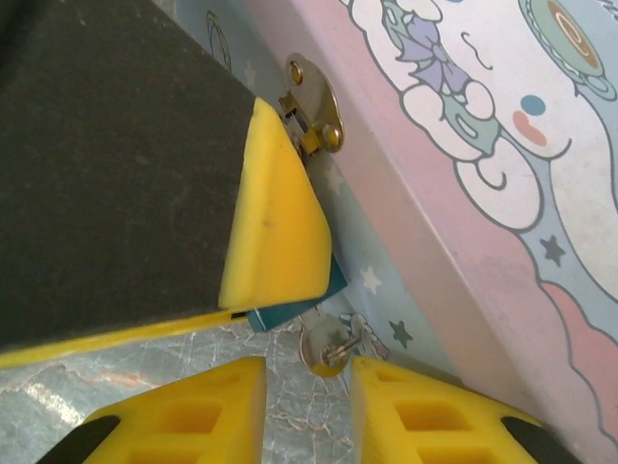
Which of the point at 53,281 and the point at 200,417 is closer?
the point at 53,281

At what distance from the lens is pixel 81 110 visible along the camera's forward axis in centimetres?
4.8

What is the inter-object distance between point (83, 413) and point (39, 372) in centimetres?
2.7

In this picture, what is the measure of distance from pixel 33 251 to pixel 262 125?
37 millimetres

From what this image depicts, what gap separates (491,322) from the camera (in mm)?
65

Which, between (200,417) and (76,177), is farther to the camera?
(200,417)

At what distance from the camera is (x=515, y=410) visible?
0.219 feet

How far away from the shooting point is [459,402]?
2.73 inches

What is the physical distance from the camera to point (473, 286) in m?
0.066

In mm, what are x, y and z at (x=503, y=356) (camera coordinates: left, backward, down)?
(-33, -66, 21)

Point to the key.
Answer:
[327, 350]

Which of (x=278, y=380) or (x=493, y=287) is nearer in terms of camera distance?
(x=493, y=287)

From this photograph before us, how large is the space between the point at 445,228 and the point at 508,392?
31mm

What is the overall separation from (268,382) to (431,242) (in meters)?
0.130

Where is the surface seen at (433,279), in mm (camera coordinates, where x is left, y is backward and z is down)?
(-22, -71, 9)

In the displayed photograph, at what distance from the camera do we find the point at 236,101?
63 mm

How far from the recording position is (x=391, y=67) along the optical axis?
81mm

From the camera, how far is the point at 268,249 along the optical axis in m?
0.061
